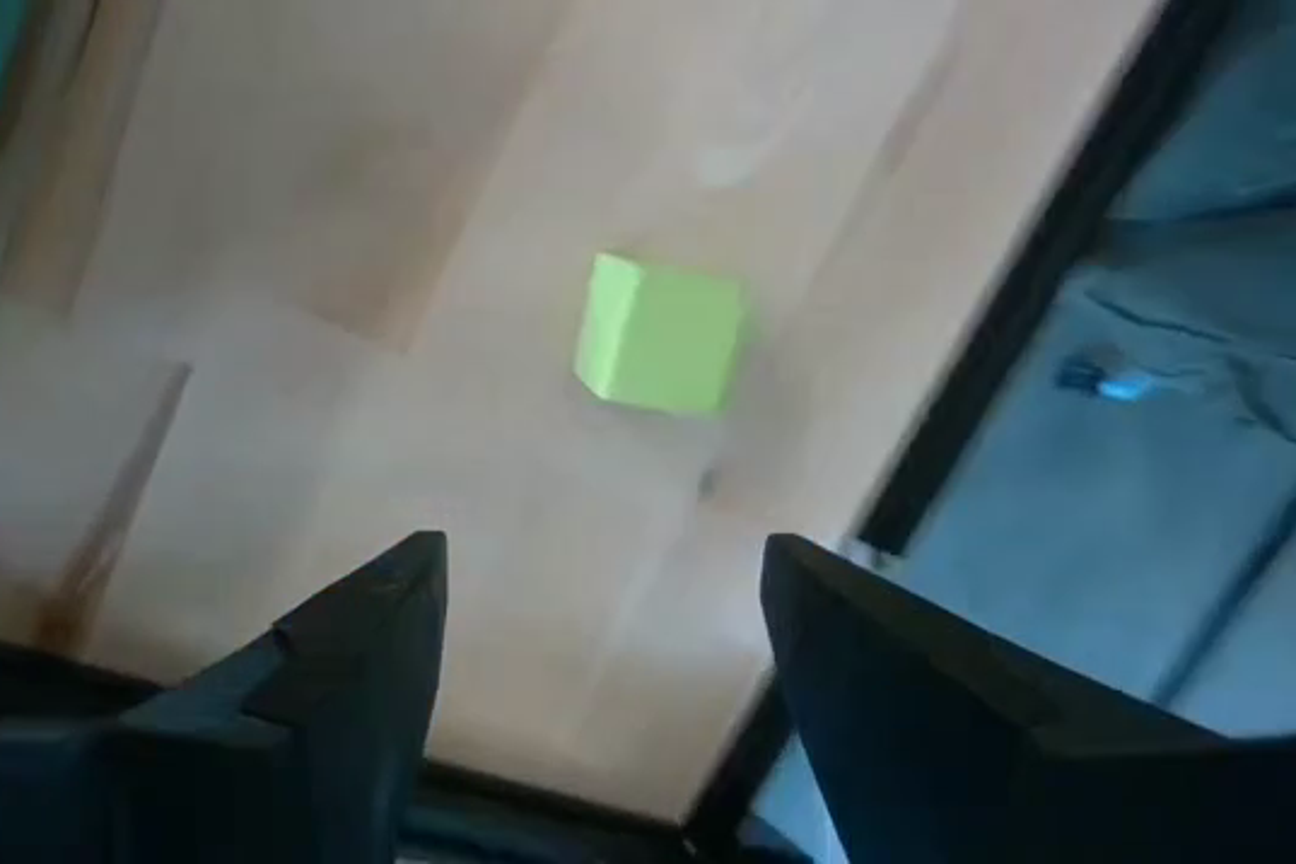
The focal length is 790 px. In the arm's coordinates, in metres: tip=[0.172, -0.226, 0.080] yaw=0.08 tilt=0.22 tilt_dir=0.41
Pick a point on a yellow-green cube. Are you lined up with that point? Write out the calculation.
Yellow-green cube: at (662, 339)
Spot straight below the gripper: (509, 410)
Offset right in the picture ≈ 0.029 m
Offset up in the picture ≈ 0.023 m
Picture right, in the arm's axes = (cos(yaw), sin(yaw)) = (cos(0.08), sin(0.08)) = (0.997, 0.080)
Picture up, in the arm's axes = (-sin(yaw), cos(yaw)) = (-0.080, 0.997)
Move = offset right × picture right + offset up × picture up = 0.029 × (0.997, 0.080) + 0.023 × (-0.080, 0.997) = (0.027, 0.025) m
Target = tip + move = (0.172, -0.226) + (0.027, 0.025) = (0.199, -0.201) m
Distance to move = √(0.027² + 0.025²) = 0.037 m
Lined up (within 0.02 m)? 0.037 ≥ 0.02, so no
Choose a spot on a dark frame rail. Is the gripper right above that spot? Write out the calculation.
Dark frame rail: at (1026, 261)
Spot straight below the gripper: (509, 410)
Offset right in the picture ≈ 0.147 m
Offset up in the picture ≈ 0.035 m
Picture right, in the arm's axes = (cos(yaw), sin(yaw)) = (cos(0.08), sin(0.08)) = (0.997, 0.080)
Picture up, in the arm's axes = (-sin(yaw), cos(yaw)) = (-0.080, 0.997)
Move = offset right × picture right + offset up × picture up = 0.147 × (0.997, 0.080) + 0.035 × (-0.080, 0.997) = (0.144, 0.047) m
Target = tip + move = (0.172, -0.226) + (0.144, 0.047) = (0.316, -0.179) m
Distance to move = √(0.144² + 0.047²) = 0.151 m
Lined up (within 0.02 m)? 0.151 ≥ 0.02, so no
